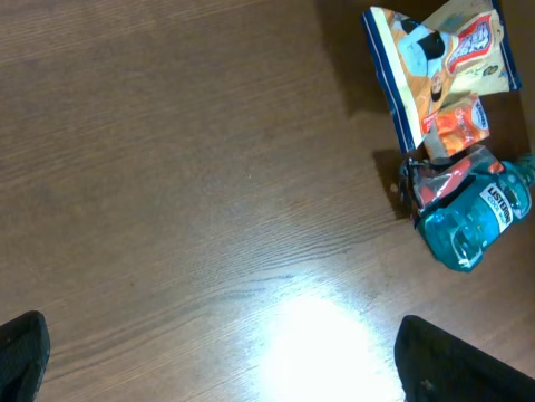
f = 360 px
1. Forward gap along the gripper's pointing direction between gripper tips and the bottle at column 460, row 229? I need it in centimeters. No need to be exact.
~28 cm.
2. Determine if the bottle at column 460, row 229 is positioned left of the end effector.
No.
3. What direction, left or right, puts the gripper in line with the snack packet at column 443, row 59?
Right.
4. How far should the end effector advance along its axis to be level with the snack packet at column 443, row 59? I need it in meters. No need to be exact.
~0.28 m.
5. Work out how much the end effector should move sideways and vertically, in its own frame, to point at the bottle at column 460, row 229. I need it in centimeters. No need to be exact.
26 cm right; 12 cm down.
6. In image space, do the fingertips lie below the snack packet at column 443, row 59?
Yes.
